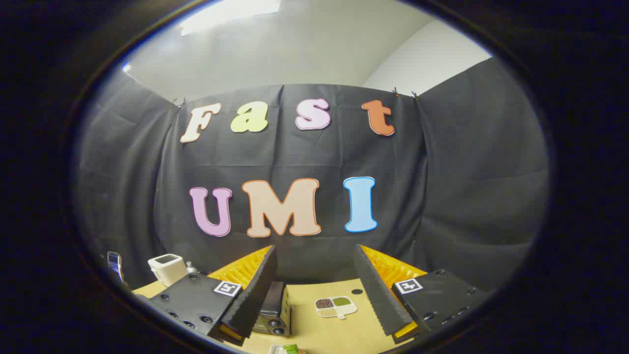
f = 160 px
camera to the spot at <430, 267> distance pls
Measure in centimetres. 62.4
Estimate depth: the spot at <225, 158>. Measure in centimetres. 75.9
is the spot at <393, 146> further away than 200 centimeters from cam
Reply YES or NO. NO.
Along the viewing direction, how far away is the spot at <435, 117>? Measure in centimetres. 74.7
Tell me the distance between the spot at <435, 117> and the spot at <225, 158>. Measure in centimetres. 129.7
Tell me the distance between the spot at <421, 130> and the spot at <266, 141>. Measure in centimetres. 100.1
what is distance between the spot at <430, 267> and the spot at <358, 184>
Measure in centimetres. 72.1
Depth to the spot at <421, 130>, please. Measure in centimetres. 88.5
